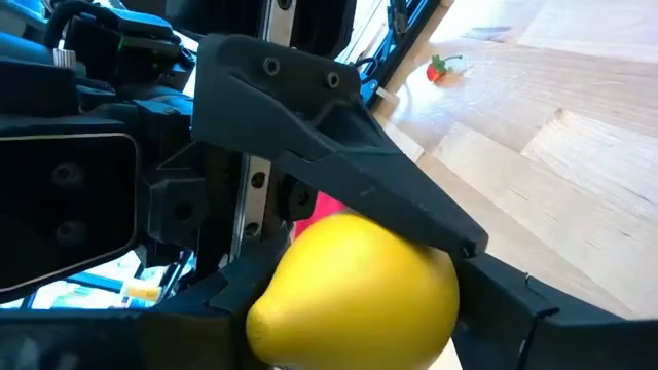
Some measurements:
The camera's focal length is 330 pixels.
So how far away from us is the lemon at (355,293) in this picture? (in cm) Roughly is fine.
Looks like 7 centimetres.
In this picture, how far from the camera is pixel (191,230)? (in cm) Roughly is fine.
12 centimetres from the camera.
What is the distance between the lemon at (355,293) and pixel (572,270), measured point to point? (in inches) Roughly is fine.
My estimate is 9 inches.
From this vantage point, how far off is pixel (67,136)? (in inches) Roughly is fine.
4 inches from the camera.
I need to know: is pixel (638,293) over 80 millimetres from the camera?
Yes.
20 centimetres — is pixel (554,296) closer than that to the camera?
Yes.
